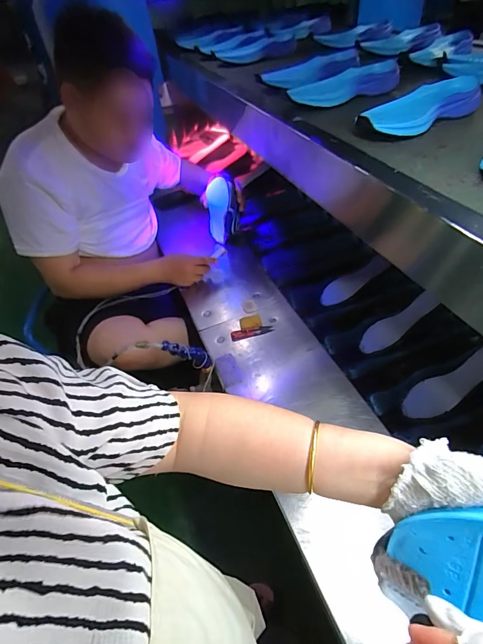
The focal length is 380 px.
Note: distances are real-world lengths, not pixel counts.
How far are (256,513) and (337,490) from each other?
27.60 inches

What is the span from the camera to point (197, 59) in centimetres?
131.2

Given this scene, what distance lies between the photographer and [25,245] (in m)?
0.973

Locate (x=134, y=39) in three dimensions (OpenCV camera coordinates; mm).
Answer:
(-222, -594, 846)

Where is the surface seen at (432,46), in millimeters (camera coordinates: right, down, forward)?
(488, -695, 960)

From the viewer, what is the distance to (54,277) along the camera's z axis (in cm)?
103.2

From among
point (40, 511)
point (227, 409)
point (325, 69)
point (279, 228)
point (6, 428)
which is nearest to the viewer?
point (40, 511)

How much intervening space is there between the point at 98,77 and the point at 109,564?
95.4cm

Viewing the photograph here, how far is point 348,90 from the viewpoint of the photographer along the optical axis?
2.585 feet

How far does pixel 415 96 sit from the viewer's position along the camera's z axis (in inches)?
25.77

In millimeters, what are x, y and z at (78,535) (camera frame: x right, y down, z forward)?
(-79, 105, 188)

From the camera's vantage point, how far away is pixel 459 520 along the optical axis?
9.31 inches

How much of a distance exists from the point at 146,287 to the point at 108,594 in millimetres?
955

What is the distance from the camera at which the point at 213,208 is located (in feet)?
3.679

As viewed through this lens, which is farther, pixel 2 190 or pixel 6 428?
pixel 2 190

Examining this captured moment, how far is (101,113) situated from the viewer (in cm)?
89.4

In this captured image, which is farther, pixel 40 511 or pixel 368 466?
pixel 368 466

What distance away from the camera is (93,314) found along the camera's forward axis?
3.603 ft

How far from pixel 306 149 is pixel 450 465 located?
0.580m

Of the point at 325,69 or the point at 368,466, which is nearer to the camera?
the point at 368,466

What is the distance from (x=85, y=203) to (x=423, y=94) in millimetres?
790

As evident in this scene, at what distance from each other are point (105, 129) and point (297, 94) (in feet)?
1.463

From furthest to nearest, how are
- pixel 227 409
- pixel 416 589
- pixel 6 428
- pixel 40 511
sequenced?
pixel 227 409 → pixel 416 589 → pixel 6 428 → pixel 40 511
